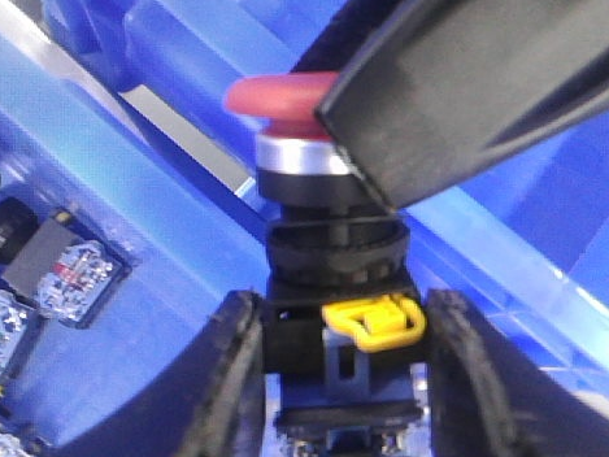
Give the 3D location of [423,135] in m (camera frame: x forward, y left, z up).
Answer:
(0.097, -0.019, 0.014)

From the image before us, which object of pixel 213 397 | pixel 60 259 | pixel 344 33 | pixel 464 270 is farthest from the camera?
pixel 60 259

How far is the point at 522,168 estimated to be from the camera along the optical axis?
36.4 cm

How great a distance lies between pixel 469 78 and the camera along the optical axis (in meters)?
0.09

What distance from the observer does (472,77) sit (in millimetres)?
93

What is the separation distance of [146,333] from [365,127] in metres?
0.24

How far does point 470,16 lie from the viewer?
91 millimetres

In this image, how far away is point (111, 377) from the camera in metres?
0.31

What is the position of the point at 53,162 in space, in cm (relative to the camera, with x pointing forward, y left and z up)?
(17.8, 6.8, 1.8)

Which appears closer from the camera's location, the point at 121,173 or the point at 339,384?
the point at 339,384

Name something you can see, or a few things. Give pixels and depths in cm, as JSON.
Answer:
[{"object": "red button", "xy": [278, 100], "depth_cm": 9.9}]

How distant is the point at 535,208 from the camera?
14.14 inches

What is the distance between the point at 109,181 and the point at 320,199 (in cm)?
9.0

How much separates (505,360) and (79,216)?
242 mm

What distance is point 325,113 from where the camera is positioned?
10.0 cm

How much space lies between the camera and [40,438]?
0.30 m

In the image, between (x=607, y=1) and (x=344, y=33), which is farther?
(x=344, y=33)

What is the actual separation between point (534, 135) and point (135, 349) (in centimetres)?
25.7
